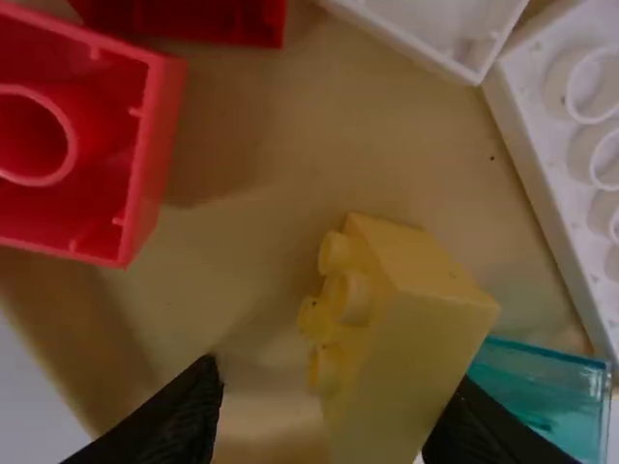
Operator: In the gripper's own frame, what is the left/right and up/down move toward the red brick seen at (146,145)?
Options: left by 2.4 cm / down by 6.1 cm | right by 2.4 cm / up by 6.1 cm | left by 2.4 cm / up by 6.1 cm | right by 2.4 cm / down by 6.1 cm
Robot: left by 2.4 cm / up by 6.1 cm
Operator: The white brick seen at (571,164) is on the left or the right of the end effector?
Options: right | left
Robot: right
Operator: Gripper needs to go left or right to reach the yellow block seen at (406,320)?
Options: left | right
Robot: right
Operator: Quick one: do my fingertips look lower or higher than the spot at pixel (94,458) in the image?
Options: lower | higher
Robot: higher
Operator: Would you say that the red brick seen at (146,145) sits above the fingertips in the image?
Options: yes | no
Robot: yes
